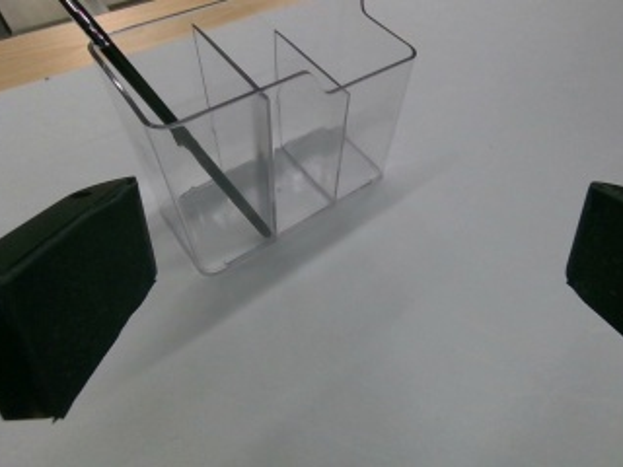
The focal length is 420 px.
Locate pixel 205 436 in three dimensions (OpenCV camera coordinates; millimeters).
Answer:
(-44, 86, 180)

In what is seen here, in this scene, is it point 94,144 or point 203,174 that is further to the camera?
point 94,144

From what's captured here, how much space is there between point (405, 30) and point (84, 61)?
270mm

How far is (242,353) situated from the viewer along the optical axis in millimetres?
201

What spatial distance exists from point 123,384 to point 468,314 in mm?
168

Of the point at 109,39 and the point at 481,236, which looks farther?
the point at 481,236

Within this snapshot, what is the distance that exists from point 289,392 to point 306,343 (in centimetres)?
2.4

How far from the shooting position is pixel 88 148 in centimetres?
27.0

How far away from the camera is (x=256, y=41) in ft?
0.679

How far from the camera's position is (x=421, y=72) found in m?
0.331

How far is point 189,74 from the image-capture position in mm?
199

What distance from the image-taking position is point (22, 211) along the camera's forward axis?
24.2cm

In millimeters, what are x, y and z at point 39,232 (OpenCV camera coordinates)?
(-42, 0, 67)

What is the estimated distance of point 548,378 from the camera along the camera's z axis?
0.646 feet

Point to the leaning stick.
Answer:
[166,121]

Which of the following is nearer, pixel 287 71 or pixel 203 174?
pixel 203 174

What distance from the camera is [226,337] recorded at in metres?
0.204

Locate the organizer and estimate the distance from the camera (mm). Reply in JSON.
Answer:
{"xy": [265, 137], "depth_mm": 169}

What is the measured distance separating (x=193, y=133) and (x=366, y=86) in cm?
8.2
